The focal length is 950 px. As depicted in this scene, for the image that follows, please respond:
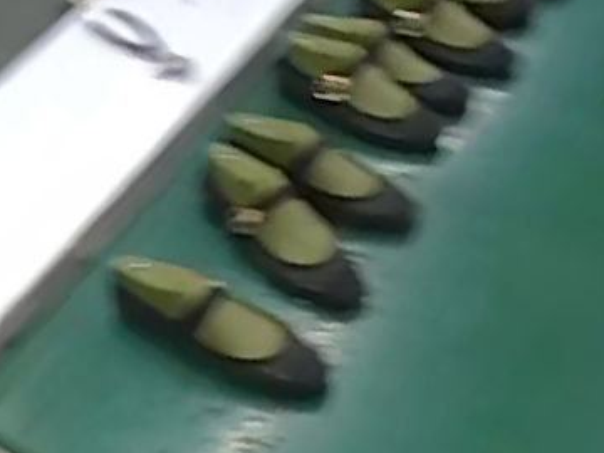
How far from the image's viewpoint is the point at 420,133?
116.2 centimetres

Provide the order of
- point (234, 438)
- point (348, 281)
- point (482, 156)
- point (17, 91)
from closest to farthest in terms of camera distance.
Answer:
point (234, 438), point (348, 281), point (482, 156), point (17, 91)

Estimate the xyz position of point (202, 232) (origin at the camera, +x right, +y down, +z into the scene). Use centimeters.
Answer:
(-11.0, 0.6, 104.8)

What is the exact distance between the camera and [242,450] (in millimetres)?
906

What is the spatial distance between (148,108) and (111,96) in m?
0.063

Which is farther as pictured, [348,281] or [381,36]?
[381,36]

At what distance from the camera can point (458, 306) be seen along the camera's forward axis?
1.093 meters

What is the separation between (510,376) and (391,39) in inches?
17.69

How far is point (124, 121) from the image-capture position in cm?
128.2

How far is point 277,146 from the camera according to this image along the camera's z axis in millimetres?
1074

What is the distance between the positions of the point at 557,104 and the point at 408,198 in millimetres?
318

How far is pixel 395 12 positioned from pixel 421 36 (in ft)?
0.176

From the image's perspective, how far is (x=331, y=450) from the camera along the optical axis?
0.911 metres

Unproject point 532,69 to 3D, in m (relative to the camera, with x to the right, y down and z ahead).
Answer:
(0.310, -0.211, 1.276)

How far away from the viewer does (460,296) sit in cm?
109.4

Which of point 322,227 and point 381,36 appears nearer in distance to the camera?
point 322,227

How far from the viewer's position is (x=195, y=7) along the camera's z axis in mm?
1430

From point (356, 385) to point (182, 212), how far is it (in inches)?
10.48

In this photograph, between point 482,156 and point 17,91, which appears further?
point 17,91

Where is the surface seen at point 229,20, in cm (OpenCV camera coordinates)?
(-11.0, -30.9, 142.6)

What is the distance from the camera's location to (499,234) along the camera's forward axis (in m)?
1.136

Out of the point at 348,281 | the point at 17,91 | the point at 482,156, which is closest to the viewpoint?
the point at 348,281
